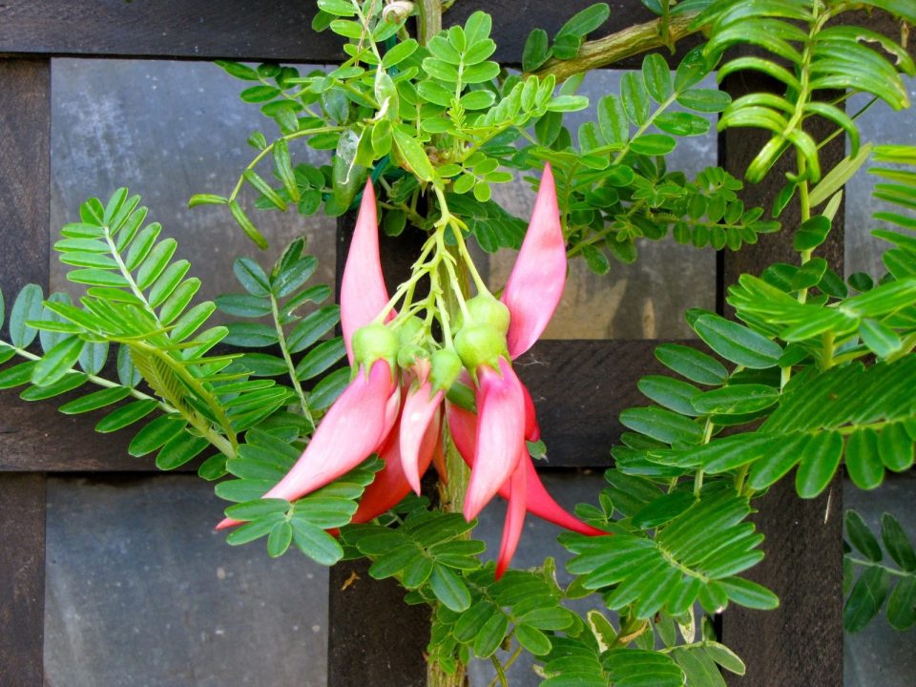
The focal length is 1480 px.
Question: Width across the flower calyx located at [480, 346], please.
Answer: Roughly 0.015m.

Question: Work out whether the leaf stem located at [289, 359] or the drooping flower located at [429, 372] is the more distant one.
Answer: The leaf stem.

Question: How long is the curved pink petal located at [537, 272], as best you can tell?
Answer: Roughly 0.058m.

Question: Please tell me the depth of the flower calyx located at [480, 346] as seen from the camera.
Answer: Roughly 0.427m.

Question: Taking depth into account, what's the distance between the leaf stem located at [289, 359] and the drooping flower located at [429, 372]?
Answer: Roughly 0.141m.

